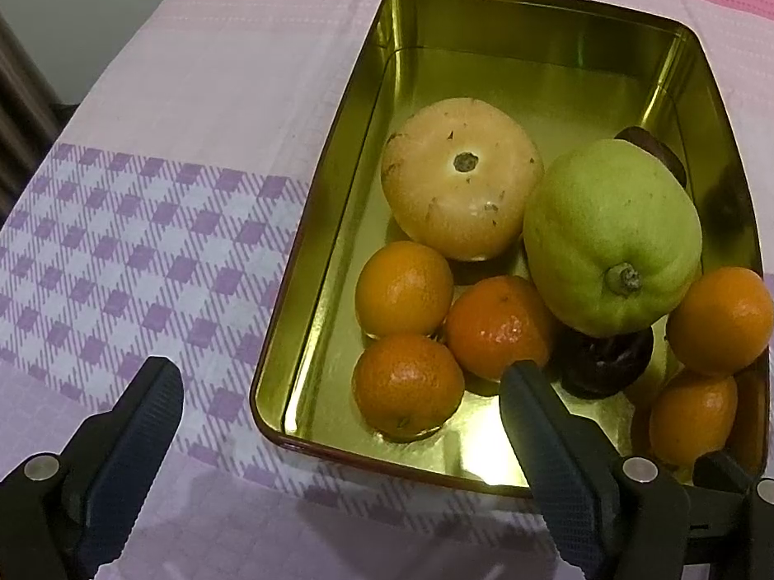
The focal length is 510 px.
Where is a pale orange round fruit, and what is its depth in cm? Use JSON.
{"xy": [407, 383], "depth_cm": 15.9}
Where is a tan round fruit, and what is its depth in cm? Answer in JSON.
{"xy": [462, 167], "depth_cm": 18.3}
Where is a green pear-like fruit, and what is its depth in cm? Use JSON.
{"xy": [613, 234], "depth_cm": 12.6}
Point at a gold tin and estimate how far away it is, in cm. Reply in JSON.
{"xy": [576, 71], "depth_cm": 26.3}
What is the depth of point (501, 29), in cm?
25.9
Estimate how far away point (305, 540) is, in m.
0.165
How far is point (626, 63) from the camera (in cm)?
24.8
